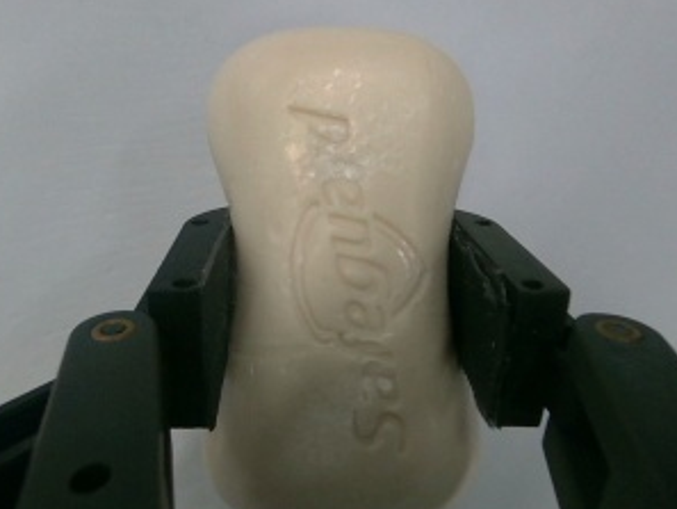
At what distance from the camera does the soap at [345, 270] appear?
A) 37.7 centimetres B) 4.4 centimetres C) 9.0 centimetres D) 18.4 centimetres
C

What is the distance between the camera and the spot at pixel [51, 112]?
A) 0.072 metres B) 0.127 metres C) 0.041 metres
B

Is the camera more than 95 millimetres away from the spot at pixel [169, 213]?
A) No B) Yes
B

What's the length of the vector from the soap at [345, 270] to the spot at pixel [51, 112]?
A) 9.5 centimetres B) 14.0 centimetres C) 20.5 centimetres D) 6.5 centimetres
A

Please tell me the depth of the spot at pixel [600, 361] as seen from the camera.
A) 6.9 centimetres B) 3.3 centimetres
A

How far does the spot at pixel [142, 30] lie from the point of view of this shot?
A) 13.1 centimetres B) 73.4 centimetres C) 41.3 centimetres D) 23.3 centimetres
A

